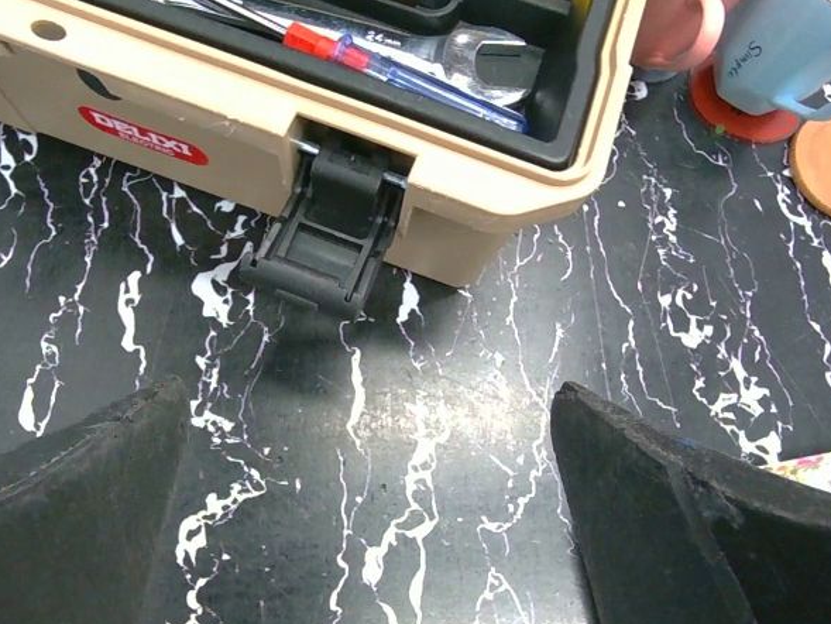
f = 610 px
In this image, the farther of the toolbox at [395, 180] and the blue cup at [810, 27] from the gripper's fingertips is the blue cup.
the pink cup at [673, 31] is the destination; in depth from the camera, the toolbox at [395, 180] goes farther
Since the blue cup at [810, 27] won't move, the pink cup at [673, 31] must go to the right in the image to meet it.
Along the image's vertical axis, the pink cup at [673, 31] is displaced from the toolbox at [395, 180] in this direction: up.
